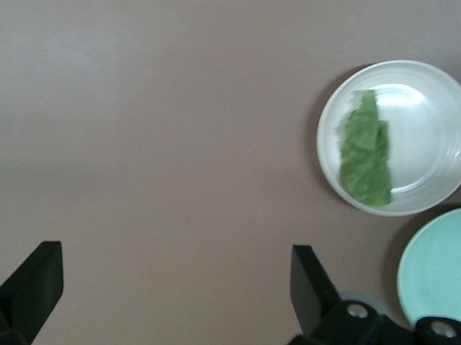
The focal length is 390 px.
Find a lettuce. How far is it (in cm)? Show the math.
Position in the image: (367, 153)
Edge pixels: (360, 93), (366, 205)
Size in pixels = √((366 − 360)² + (205 − 93)²) = 112 px
True size ≈ 14.2 cm
Depth = focal length × true size / size in pixels = 390 × 14.2 / 112 = 49.4 cm
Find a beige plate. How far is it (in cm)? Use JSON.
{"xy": [430, 136], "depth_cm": 49.7}
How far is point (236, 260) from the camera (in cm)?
53.7
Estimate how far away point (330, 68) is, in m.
0.506
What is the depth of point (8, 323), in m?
0.107
